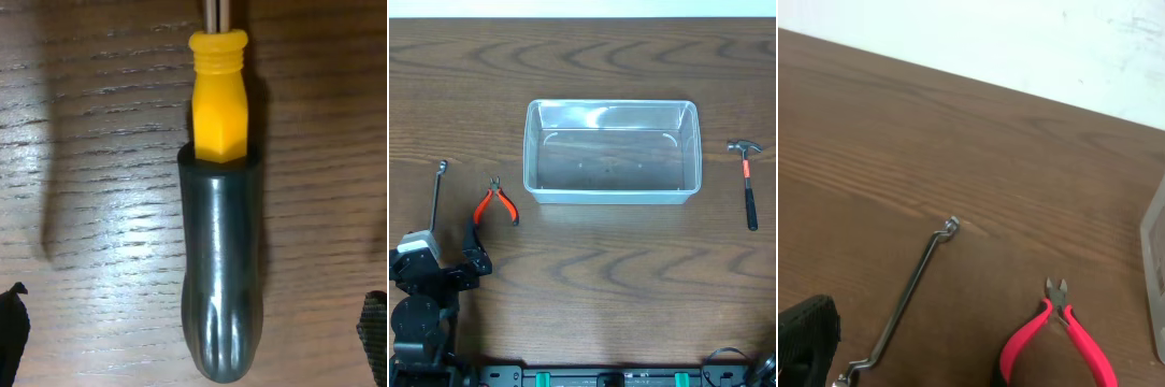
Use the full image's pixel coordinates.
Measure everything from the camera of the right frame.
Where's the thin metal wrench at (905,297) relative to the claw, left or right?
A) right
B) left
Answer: B
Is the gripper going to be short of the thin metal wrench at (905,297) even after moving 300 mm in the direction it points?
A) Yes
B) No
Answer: B
